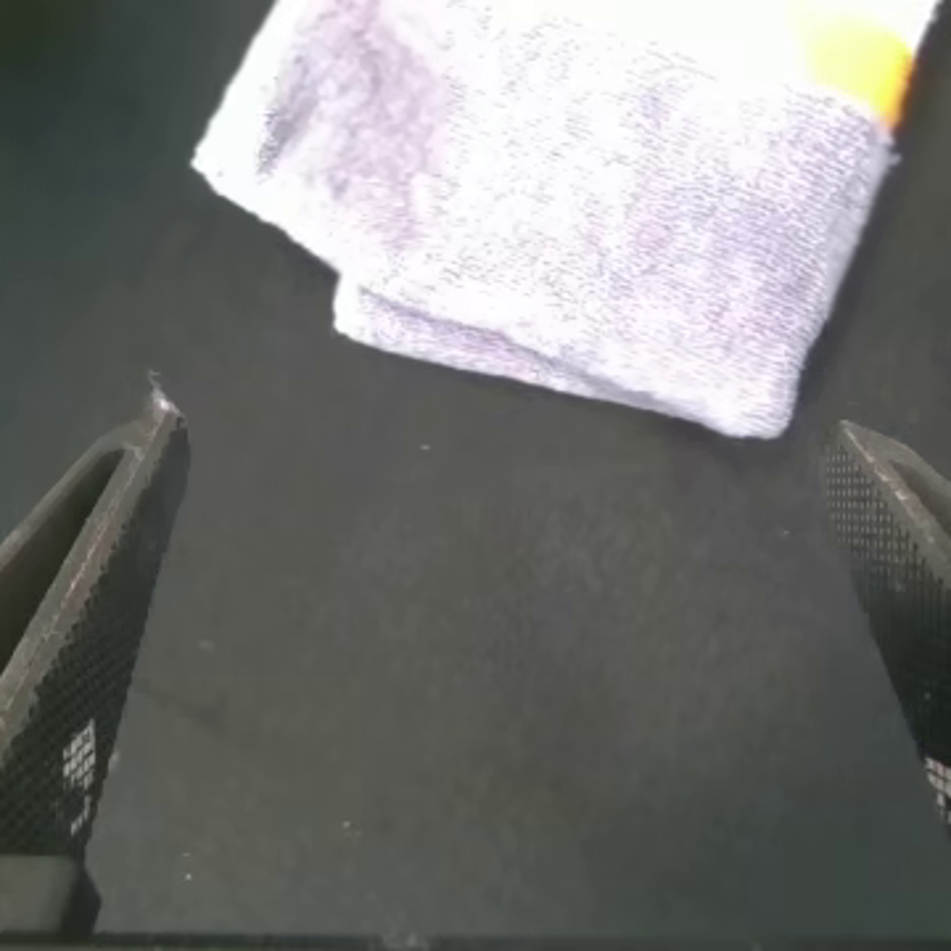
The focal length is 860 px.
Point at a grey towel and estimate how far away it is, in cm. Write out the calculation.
Pixel: (579, 194)
Endpoints: (228, 92), (854, 247)
Span in pixels = sqrt((854 - 228)**2 + (247 - 92)**2) = 645 px
Actual span ~ 16.9 cm
Distance = focal length * actual span / span in pixels = 860 * 16.9 / 645 = 22.5 cm
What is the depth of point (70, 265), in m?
0.293
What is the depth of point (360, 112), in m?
0.228
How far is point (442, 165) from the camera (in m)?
0.232
